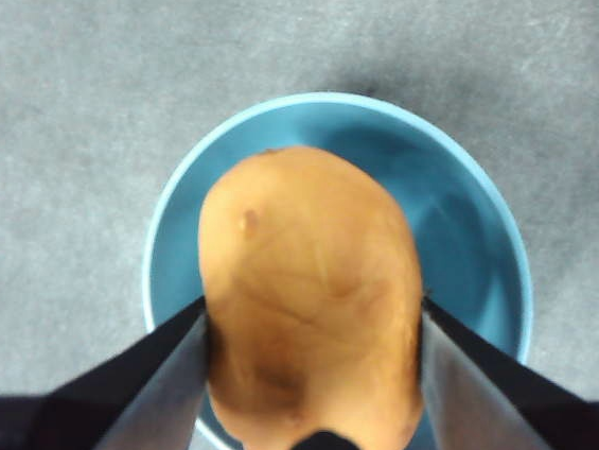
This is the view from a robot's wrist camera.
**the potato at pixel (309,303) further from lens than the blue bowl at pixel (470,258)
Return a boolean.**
False

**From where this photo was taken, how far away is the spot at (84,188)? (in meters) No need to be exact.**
0.24m

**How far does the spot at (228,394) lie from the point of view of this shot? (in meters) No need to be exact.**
0.11m

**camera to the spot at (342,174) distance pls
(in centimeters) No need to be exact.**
11cm

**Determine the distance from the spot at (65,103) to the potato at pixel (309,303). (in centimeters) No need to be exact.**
20cm

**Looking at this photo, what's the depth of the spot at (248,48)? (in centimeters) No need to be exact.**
21cm

